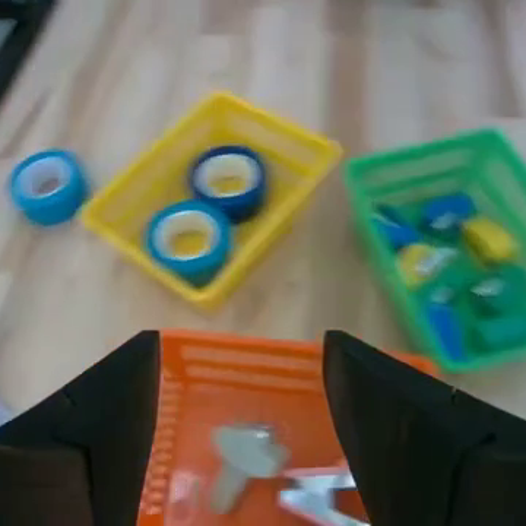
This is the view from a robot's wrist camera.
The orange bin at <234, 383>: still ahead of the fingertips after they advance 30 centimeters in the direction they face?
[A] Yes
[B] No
B
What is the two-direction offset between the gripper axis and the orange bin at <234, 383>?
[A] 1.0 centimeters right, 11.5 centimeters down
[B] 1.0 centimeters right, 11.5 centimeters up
A
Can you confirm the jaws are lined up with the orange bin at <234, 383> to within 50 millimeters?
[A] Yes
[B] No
B
